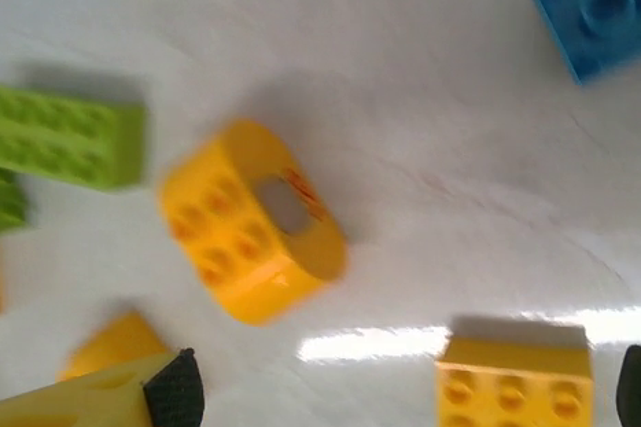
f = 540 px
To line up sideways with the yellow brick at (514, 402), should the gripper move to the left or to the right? Right
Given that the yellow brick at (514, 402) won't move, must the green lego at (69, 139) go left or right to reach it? Right
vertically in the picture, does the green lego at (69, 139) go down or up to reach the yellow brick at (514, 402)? Down
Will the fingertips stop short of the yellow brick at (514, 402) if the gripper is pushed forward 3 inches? No
